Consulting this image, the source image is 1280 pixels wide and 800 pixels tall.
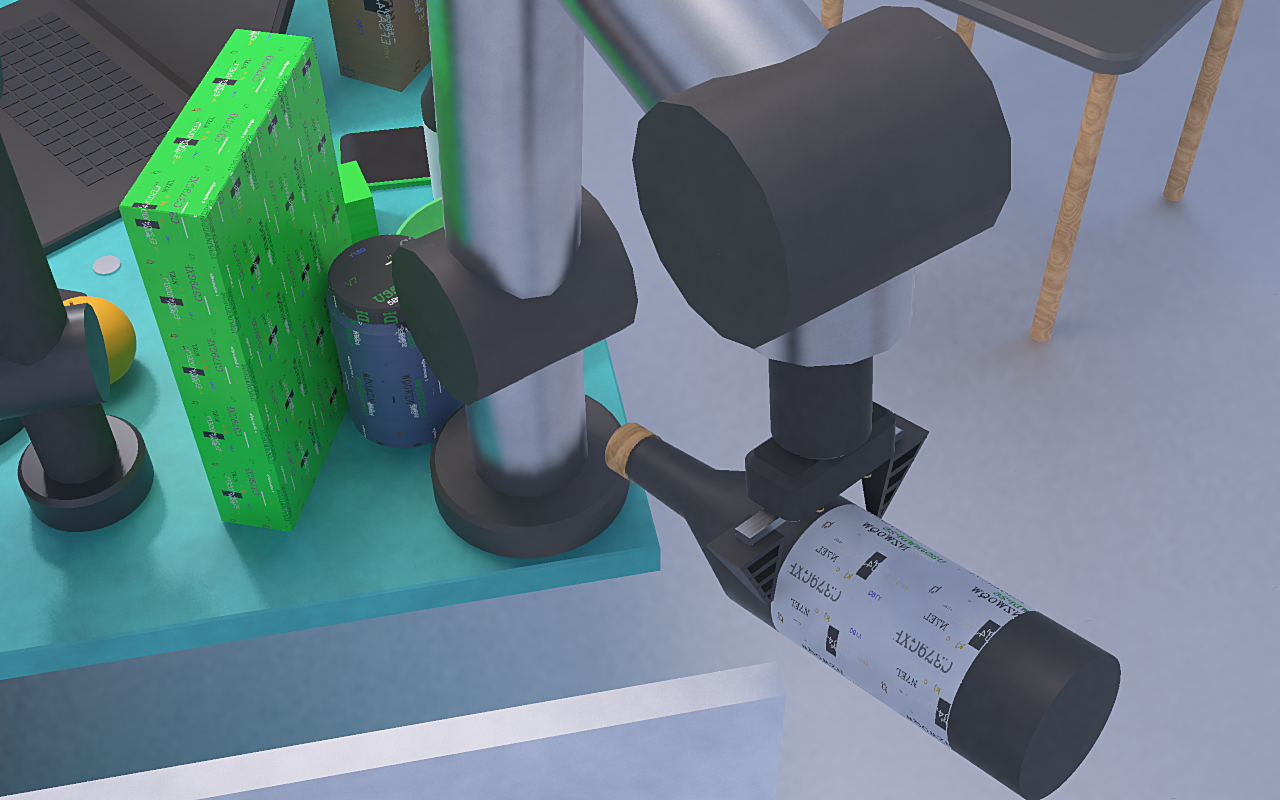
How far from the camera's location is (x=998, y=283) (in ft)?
7.211

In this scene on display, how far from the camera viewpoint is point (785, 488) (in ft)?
2.369

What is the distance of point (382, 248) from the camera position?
1.103 meters

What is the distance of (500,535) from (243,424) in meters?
0.187

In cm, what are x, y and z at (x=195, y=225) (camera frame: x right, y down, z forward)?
(-25.6, -10.0, 90.5)

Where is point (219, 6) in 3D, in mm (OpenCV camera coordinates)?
(-375, -351, 1403)

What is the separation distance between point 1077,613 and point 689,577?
451 millimetres

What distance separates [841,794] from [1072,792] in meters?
0.244

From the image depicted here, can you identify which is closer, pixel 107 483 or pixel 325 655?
pixel 107 483

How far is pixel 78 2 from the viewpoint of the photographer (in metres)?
1.545

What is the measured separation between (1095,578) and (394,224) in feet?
3.197

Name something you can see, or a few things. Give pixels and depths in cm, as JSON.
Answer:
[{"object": "coin", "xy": [106, 265], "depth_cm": 130.3}, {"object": "box", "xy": [249, 272], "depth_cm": 97.2}]

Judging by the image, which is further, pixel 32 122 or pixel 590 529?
pixel 32 122

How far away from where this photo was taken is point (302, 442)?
110.6cm

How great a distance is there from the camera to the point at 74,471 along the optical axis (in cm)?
109.1

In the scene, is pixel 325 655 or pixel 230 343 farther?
pixel 325 655

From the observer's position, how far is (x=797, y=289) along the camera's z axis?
60.9 cm

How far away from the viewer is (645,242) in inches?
89.11
